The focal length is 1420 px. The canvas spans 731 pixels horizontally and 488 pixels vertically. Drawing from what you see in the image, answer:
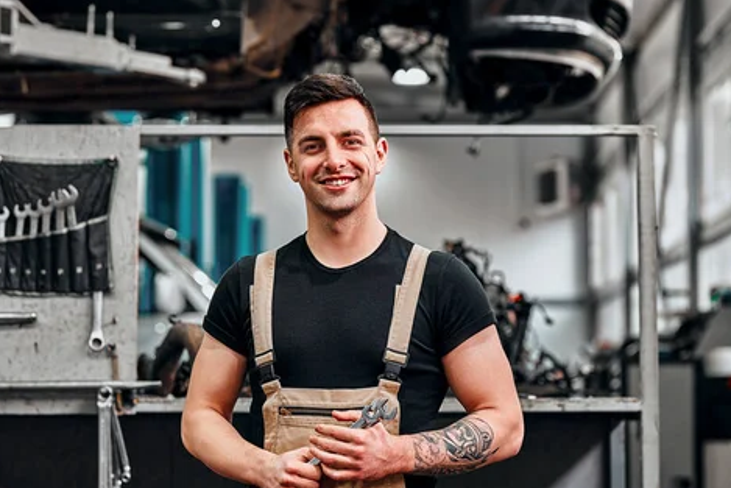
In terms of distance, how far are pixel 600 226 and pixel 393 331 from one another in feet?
58.1

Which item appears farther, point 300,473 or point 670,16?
point 670,16

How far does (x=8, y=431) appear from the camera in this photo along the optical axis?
411cm

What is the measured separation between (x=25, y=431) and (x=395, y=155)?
649 inches

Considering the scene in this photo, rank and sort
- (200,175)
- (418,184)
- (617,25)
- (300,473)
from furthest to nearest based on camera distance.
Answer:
(418,184) > (200,175) > (617,25) > (300,473)

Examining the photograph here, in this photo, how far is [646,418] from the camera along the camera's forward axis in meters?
3.83

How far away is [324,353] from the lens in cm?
236

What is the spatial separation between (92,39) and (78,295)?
5.55 ft

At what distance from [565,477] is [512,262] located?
53.3ft

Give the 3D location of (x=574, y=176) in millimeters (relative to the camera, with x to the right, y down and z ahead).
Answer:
(2946, -945, 20063)

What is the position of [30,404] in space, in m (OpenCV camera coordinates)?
(-0.90, 0.43, 3.77)

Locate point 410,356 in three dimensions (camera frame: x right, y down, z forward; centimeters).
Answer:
(8, 19, 238)

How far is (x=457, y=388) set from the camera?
7.98 ft

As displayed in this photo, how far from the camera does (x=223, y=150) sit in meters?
20.0

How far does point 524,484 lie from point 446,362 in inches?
75.1

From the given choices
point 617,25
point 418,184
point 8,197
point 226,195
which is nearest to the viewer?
point 8,197

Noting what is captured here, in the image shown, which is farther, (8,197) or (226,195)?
(226,195)

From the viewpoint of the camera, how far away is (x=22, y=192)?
3.79m

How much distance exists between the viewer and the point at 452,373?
2419 mm

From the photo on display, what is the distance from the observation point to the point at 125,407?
3.77 m

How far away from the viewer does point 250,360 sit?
2481 millimetres

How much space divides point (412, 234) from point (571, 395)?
1582cm

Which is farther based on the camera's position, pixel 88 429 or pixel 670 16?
pixel 670 16
